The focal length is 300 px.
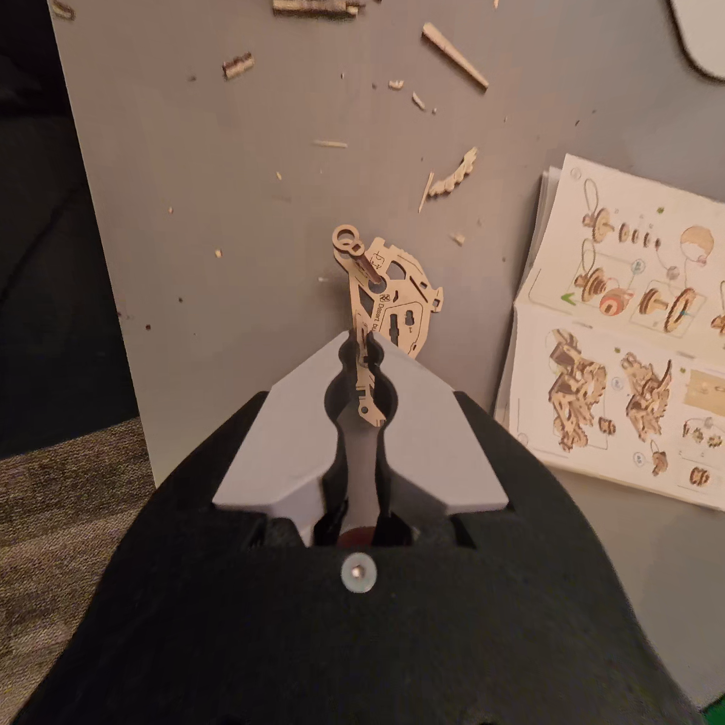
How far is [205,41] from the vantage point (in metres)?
0.177

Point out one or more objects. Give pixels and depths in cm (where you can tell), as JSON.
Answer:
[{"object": "grey table", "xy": [196, 196], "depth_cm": 17.0}, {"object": "ring-headed wooden pin", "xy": [347, 241]}, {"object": "open instruction booklet", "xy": [627, 333], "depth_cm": 18.4}, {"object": "flat wooden plate", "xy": [396, 302], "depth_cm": 15.6}]

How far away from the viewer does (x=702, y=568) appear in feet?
0.604

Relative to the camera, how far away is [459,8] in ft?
0.640

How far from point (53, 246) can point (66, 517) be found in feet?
2.991

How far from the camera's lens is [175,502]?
0.208ft

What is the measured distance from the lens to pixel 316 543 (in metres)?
0.163

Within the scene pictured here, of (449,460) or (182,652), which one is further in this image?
(449,460)

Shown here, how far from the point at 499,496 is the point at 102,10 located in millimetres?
307

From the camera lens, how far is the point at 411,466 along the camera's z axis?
7.1 cm

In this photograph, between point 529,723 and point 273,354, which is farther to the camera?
point 273,354

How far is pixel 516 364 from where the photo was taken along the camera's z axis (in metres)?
0.169

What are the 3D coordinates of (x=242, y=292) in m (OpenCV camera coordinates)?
(-0.067, -0.039, 0.170)

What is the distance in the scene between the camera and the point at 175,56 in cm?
17.4

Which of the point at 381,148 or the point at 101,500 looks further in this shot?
the point at 101,500

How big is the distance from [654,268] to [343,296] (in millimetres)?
182

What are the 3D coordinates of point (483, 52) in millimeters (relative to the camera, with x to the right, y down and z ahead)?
(77, -198, 195)

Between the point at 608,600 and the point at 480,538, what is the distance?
20mm
